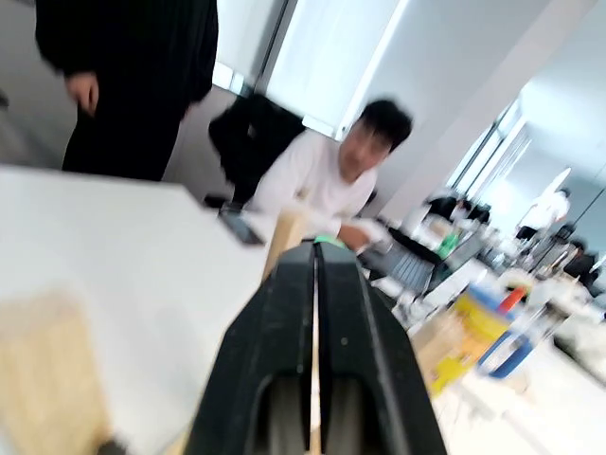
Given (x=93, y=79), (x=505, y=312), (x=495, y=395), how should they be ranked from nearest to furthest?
(x=505, y=312)
(x=495, y=395)
(x=93, y=79)

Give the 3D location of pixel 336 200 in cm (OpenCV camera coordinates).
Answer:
(11.1, -15.4, 107.9)

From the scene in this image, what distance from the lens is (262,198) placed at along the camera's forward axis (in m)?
0.916

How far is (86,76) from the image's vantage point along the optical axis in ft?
2.713

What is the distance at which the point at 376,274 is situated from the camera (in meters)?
0.907

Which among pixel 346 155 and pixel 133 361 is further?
pixel 346 155

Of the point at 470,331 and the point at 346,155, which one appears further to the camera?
the point at 346,155

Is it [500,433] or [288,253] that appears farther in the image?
[500,433]

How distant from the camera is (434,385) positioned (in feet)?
1.668

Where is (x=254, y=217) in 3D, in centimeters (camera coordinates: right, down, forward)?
(-16.0, -7.2, 86.6)

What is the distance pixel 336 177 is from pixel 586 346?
1122 mm

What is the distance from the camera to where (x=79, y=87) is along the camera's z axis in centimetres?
82.8

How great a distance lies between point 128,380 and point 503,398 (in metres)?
0.669

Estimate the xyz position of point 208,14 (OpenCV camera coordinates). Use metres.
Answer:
(-0.321, -0.738, 0.936)

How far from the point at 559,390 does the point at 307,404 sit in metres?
1.063

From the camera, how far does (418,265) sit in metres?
1.147

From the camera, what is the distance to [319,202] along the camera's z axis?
105.4 centimetres

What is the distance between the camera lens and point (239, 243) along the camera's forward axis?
0.692 meters

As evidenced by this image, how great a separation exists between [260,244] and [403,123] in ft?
1.955

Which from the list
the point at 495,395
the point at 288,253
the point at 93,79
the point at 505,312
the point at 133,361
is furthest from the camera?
the point at 93,79

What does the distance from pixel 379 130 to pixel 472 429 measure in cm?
80.2

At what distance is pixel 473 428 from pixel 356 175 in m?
0.784

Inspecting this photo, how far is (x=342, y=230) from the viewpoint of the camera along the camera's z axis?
1014 mm
